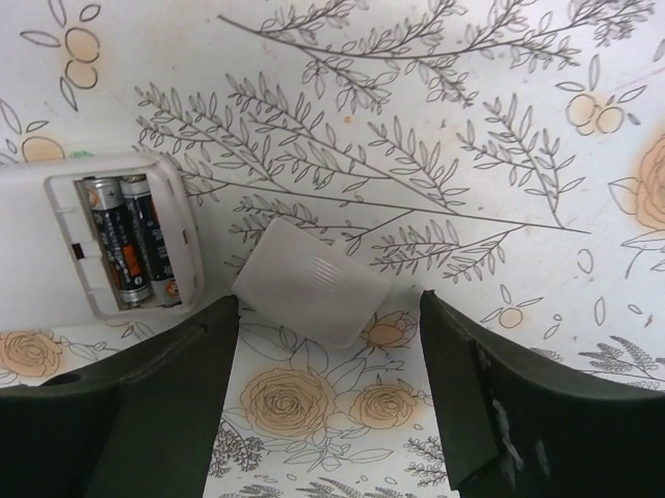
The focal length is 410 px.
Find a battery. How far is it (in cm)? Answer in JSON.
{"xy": [135, 186], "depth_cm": 11.9}
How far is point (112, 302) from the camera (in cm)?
13.3
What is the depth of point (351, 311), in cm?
15.1
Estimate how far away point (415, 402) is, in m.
0.175
